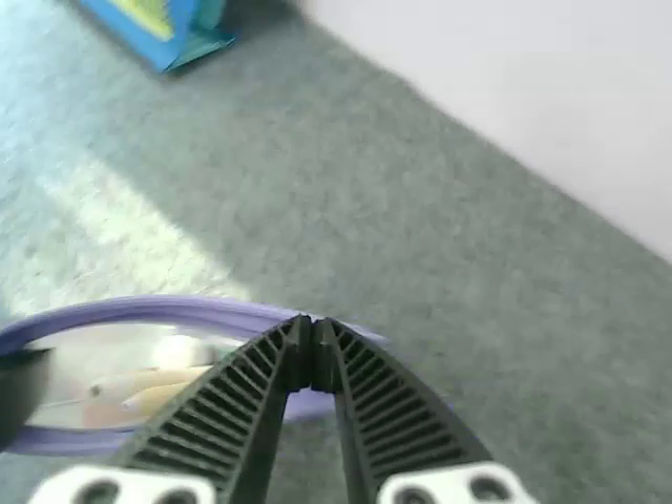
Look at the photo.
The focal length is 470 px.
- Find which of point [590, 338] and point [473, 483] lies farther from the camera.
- Point [590, 338].
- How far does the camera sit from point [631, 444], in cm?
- 33.4 cm.
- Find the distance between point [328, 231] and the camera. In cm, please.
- 39.4 cm.
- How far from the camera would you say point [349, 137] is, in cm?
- 44.0 cm.
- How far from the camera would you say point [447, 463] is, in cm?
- 8.1 cm.
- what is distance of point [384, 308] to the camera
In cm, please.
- 36.7 cm.
